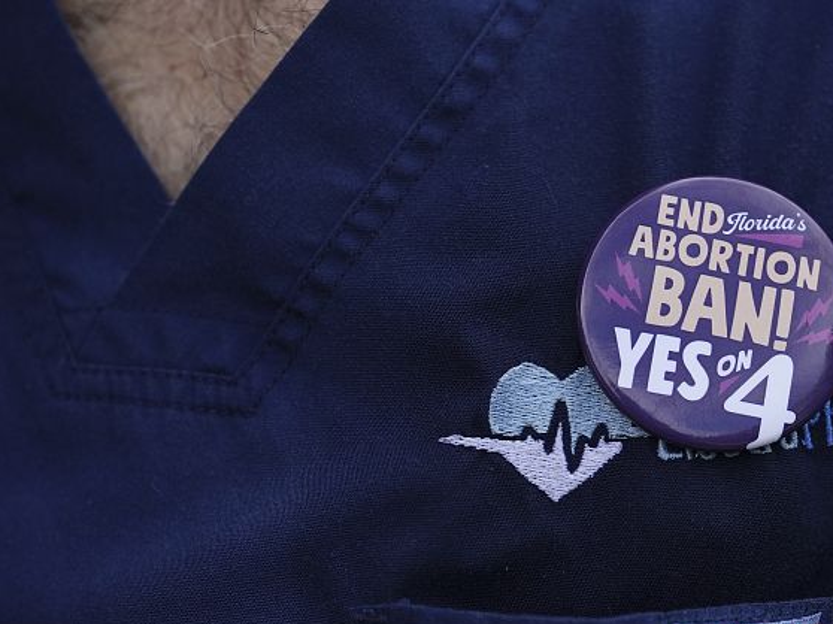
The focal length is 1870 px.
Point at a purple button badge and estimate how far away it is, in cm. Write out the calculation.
Location: (717, 314)
Opposite edges: (606, 230), (827, 397)
Apparent size = √((827 − 606)² + (397 − 230)²) = 277 px
True size ≈ 5.7 cm
Depth = focal length × true size / apparent size = 1870 × 5.7 / 277 = 38.5 cm
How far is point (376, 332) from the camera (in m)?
0.393
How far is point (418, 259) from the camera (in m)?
0.392
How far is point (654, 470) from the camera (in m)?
0.394
